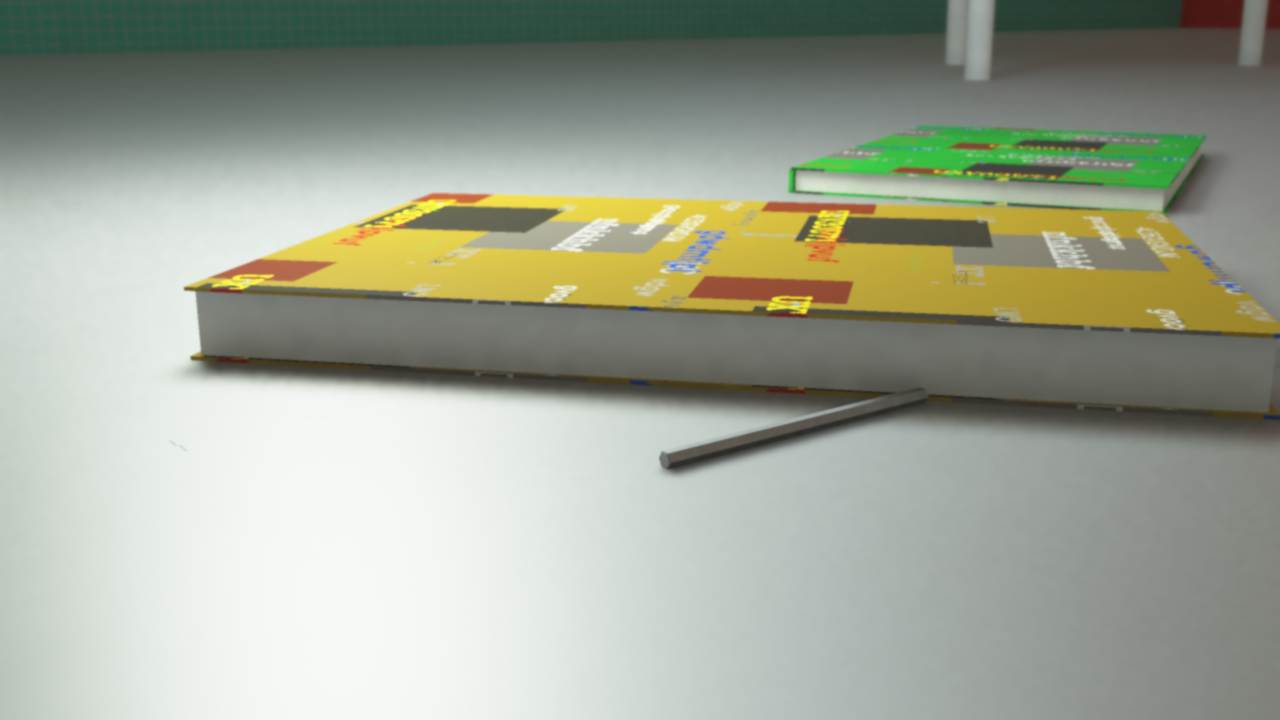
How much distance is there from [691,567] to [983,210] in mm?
257

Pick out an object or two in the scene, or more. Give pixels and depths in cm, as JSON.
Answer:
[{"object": "book", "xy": [763, 301], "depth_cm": 29.5}]

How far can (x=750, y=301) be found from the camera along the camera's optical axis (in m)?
0.29

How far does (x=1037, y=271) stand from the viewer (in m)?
0.33

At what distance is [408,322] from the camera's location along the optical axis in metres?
0.30

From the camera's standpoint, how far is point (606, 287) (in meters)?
0.31

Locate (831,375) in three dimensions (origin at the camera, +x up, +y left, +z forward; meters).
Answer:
(-0.003, -0.041, 0.287)

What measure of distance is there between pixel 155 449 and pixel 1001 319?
6.73 inches

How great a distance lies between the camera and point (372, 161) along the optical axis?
72.1 cm

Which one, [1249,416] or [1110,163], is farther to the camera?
[1110,163]

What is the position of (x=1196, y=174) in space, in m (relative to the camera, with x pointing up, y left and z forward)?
(0.091, -0.272, 0.651)

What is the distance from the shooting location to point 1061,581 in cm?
19.4

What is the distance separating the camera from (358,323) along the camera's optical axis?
308 millimetres

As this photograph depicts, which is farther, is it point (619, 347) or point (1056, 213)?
point (1056, 213)

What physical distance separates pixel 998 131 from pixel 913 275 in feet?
1.52

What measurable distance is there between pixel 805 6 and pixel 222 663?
11.109 feet

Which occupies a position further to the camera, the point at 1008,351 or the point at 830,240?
the point at 830,240

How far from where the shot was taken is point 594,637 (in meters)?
0.18
